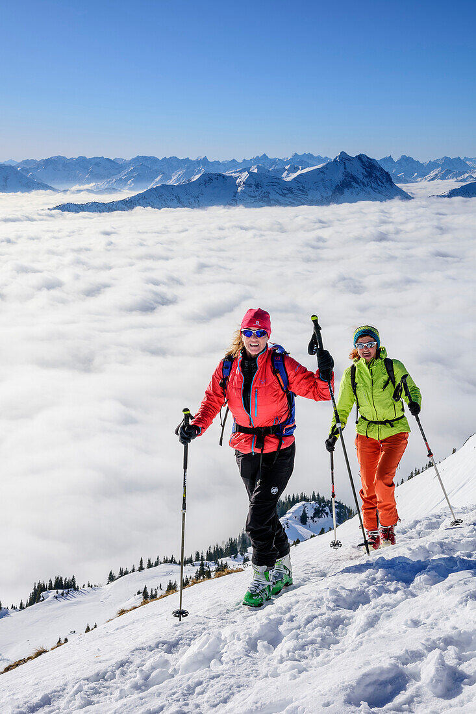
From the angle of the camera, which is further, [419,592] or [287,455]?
[287,455]

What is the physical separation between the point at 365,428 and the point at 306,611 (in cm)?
307

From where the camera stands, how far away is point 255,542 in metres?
5.75

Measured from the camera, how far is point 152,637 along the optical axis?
489cm

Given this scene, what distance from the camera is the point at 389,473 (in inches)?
270

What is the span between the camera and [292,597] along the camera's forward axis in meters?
5.23

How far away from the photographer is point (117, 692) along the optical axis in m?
3.91

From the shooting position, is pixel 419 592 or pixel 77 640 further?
pixel 77 640

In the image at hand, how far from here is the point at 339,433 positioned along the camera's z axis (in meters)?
6.98

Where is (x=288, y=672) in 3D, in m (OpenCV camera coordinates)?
(0.43, 2.69, 3.82)

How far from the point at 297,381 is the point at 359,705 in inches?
127

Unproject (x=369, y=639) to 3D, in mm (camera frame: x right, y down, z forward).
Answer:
(1185, 2550, 4043)

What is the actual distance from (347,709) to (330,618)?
1465mm

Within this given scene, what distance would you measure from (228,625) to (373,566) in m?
1.93

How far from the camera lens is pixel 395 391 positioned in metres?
6.71

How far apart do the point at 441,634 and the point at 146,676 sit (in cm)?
263

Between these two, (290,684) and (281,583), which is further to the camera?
(281,583)

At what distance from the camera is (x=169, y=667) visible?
424 cm

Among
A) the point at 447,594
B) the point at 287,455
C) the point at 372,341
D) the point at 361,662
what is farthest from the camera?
the point at 372,341

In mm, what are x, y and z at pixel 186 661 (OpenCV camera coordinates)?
(-483, 2863, 4211)

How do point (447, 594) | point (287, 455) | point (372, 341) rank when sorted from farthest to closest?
1. point (372, 341)
2. point (287, 455)
3. point (447, 594)

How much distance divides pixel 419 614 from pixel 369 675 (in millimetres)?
1203

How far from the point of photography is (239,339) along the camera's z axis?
5691 millimetres
